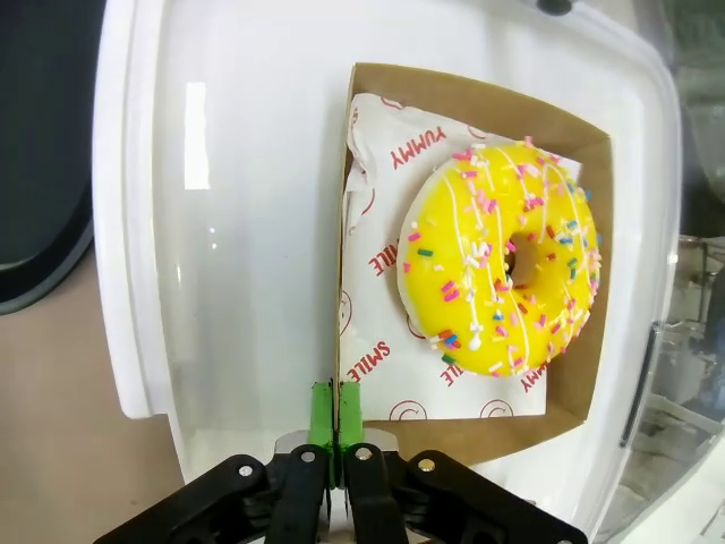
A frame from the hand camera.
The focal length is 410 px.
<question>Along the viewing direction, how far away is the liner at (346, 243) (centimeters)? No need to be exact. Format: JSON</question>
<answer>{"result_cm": 15}</answer>
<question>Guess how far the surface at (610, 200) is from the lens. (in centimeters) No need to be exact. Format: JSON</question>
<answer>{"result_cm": 17}</answer>
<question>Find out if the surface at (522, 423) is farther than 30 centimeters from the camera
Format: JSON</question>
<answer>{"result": false}</answer>
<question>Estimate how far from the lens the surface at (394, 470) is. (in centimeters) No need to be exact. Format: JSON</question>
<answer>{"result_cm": 10}</answer>
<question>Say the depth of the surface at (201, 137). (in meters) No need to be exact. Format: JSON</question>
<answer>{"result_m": 0.13}</answer>
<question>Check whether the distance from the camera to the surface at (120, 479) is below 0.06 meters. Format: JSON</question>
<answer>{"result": false}</answer>
